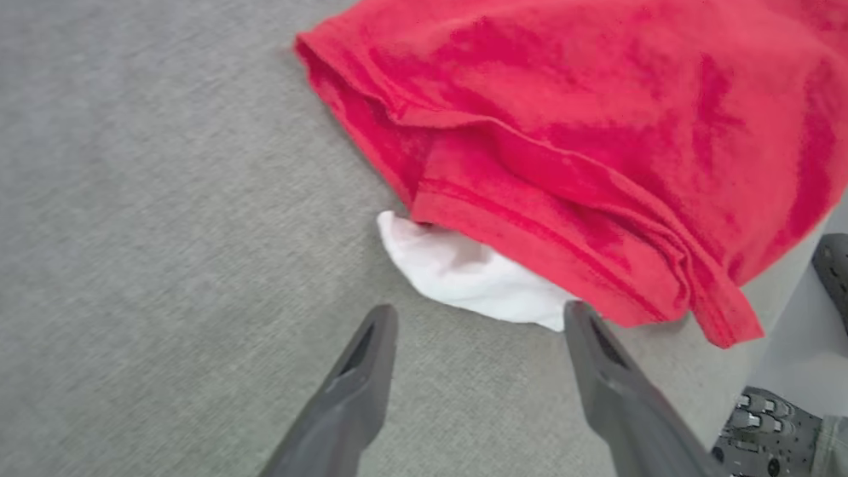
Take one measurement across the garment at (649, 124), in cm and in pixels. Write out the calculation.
Real size ≈ 23.2 cm
Endpoints: (333, 17), (842, 190)
Size in pixels = √((842 - 333)² + (190 - 17)²) = 538 px
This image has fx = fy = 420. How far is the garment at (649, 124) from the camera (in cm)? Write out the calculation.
Depth = focal length × real size / size in pixels = 420 × 23.2 / 538 = 18.1 cm
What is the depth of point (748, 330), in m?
0.18
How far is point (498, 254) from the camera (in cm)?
16.1
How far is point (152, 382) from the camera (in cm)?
14.1
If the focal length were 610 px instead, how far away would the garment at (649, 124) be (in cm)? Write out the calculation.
Depth = focal length × real size / size in pixels = 610 × 23.2 / 538 = 26.3 cm
